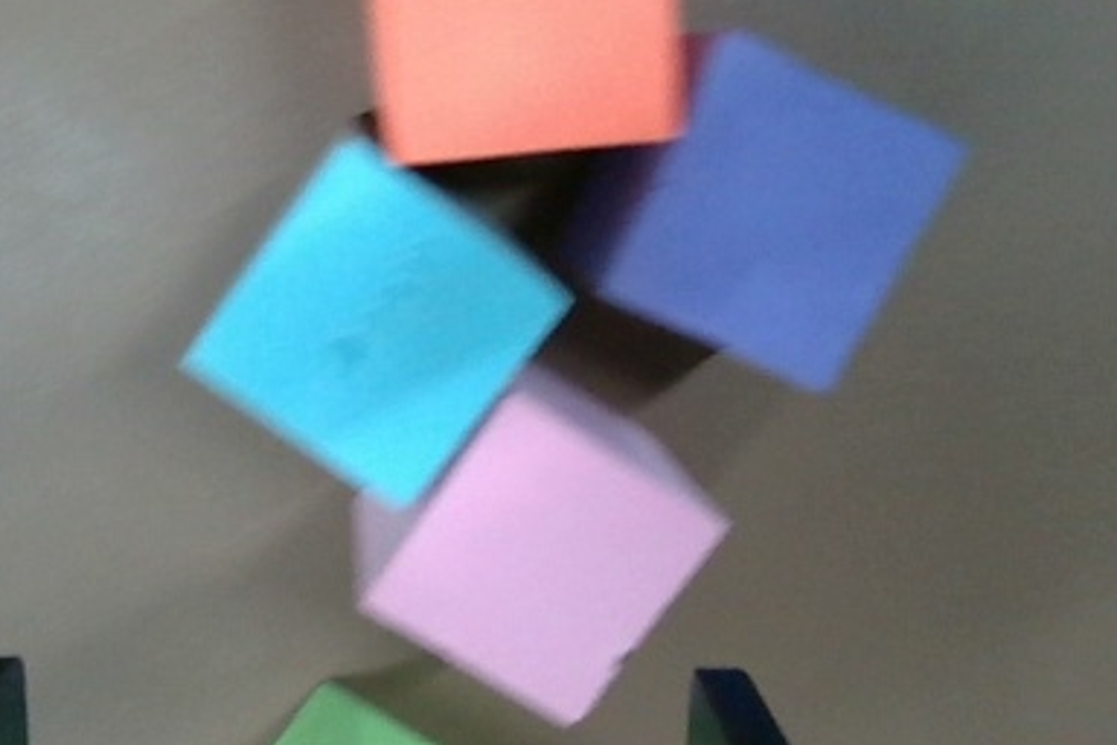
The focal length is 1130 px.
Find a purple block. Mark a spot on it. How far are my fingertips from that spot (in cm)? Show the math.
Where the fingertips would meet: at (360, 727), depth ≈ 16.4 cm
Purple block: at (559, 534), depth ≈ 25.1 cm
Forward = object depth - fingertip depth = 25.1 - 16.4 = 8.7 cm
Right of the fingertips ≈ 3.9 cm
Down from the fingertips ≈ -1.0 cm
Total distance = sqrt(forward^2 + right^2 + down^2) = sqrt(8.7^2 + 3.9^2 + (-1.0)^2) = 9.6 cm
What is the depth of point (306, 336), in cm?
24.1
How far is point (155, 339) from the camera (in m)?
0.301
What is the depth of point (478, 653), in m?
0.257
